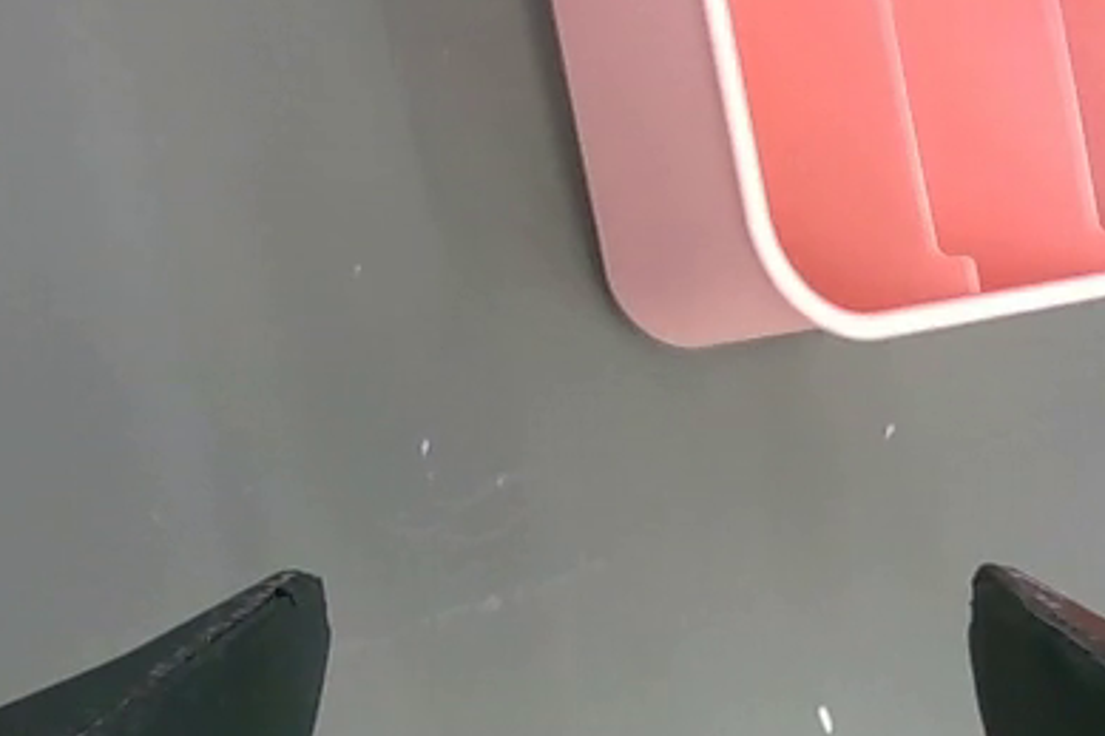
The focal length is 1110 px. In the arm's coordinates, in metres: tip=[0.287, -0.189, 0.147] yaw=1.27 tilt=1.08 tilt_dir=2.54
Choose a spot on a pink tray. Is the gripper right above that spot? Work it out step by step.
Pink tray: at (884, 75)
Spot straight below the gripper: (379, 600)
Offset right in the image ≈ 0.099 m
Offset up in the image ≈ 0.125 m
Image right, in the arm's axes = (cos(yaw), sin(yaw)) = (cos(1.27), sin(1.27)) = (0.296, 0.955)
Image up, in the arm's axes = (-sin(yaw), cos(yaw)) = (-0.955, 0.296)
Move = offset right · image right + offset up · image up = 0.099 · (0.296, 0.955) + 0.125 · (-0.955, 0.296) = (-0.090, 0.132) m
Target = tip + move = (0.287, -0.189) + (-0.090, 0.132) = (0.197, -0.057) m
Distance to move = √((-0.090)² + 0.132²) = 0.160 m
Lined up (within 0.02 m)? 0.160 ≥ 0.02, so no
